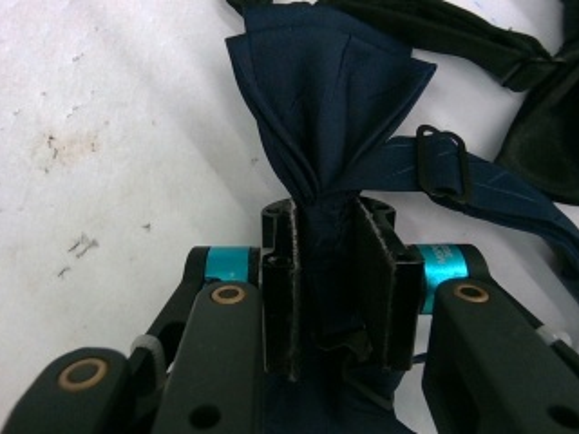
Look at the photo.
What depth does the camera see the spot at pixel 313,20 at in metres? Round it. Just the number.
0.09
What's the range from the camera to the spot at pixel 75,335 in metres? Round it. Just the number.
0.12
Give me the depth of the spot at pixel 447,127. [metres] Round it. Just the number.
0.11
Need depth of the spot at pixel 465,210 from the camera. [metres] Round it. Just the number.
0.08
Estimate the distance between the camera and the spot at pixel 337,103. [metres] Round it. Just the number.
0.09
Please tell me the depth of the spot at pixel 473,241 as seen from the camera. [metres] Round it. Just the number.
0.11
please estimate depth for the spot at pixel 310,386
[metres] Round it. Just the number.
0.09
